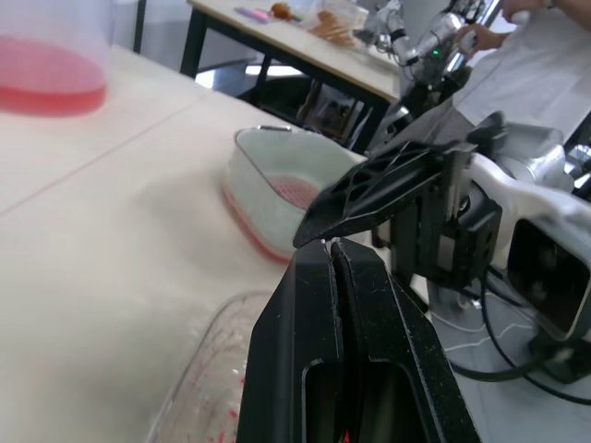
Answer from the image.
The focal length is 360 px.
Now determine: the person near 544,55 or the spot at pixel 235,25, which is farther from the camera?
The spot at pixel 235,25.
